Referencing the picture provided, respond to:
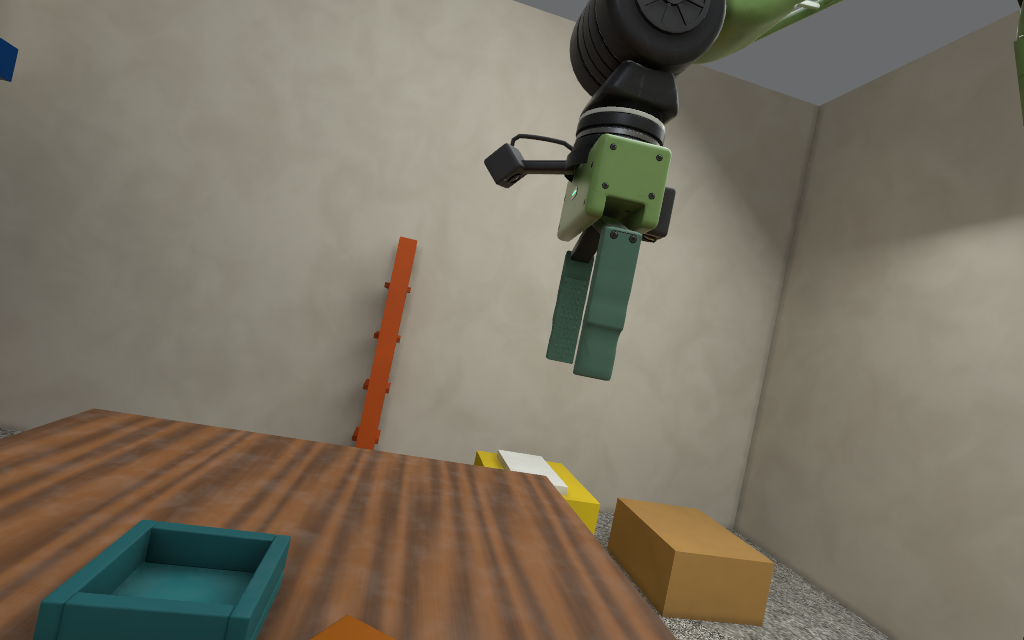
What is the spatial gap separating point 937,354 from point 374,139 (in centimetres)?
332.6

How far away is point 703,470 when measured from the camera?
3.656 m

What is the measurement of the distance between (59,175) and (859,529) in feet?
15.849

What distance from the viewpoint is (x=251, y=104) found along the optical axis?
2987mm

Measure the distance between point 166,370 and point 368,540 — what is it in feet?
9.579

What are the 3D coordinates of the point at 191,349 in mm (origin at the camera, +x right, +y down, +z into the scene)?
(-1878, 173, 2962)

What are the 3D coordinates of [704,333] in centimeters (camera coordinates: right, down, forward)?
(138.0, 9.7, 362.4)

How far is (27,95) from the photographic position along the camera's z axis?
2.762m

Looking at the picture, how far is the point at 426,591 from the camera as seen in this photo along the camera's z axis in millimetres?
568

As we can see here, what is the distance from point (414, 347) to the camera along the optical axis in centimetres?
321.9

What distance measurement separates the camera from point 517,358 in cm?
335.5

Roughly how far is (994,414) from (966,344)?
35.2 cm

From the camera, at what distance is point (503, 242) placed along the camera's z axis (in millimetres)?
3313

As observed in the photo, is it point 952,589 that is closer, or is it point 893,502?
point 952,589

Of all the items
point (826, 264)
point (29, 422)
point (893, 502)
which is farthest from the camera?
point (826, 264)

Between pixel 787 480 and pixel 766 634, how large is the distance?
128.2 cm

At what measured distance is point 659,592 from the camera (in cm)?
230.6

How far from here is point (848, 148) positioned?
3.403 meters

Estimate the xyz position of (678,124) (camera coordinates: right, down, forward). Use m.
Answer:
(1.164, -1.367, 3.535)

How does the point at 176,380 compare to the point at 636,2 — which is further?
the point at 176,380

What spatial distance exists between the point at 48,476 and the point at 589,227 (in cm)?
75.9

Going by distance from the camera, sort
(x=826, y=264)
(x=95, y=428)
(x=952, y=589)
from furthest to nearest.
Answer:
(x=826, y=264) → (x=952, y=589) → (x=95, y=428)

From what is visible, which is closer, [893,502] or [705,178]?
[893,502]
